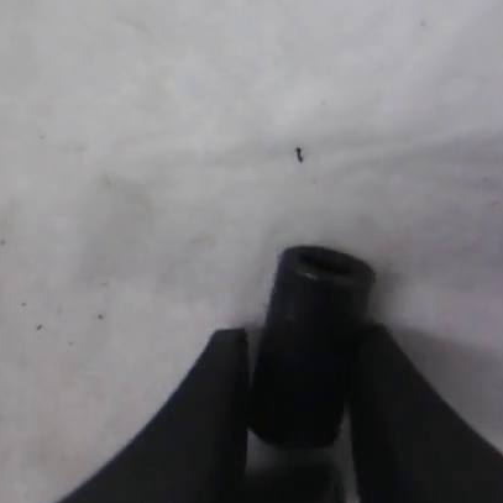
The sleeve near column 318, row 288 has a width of 16 millimetres.
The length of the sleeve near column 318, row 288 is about 36 millimetres.
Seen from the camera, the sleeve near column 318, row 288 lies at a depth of 104 millimetres.
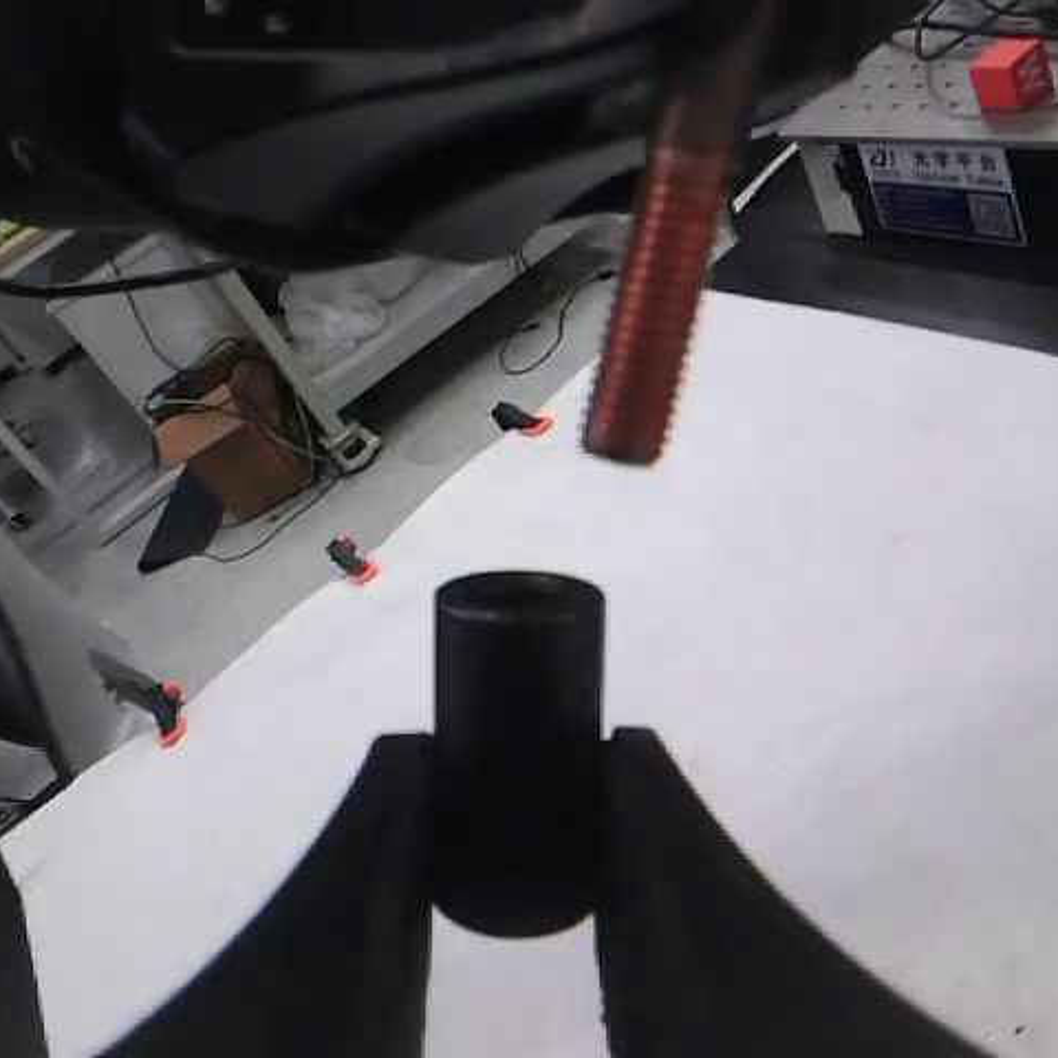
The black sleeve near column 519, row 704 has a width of 17 millimetres.
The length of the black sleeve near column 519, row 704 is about 37 millimetres.
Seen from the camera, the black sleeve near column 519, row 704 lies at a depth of 107 millimetres.
